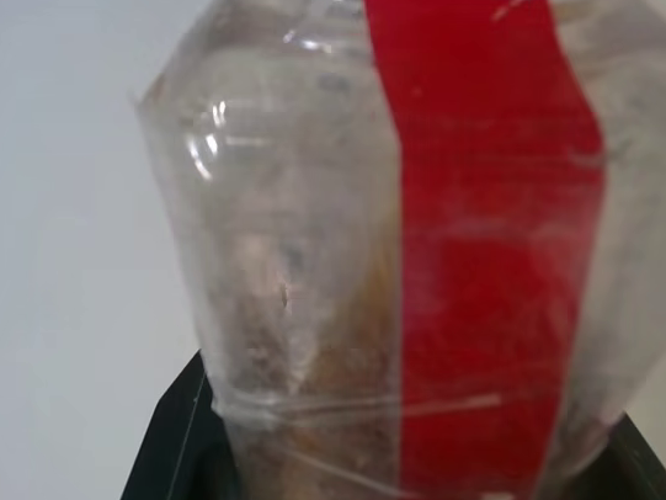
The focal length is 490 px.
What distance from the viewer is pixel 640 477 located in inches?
2.54

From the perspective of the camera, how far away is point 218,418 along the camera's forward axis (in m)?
0.065

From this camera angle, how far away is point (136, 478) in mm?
62

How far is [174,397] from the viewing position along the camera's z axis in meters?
0.074

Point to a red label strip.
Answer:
(479, 264)

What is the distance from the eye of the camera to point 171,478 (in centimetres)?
6.0
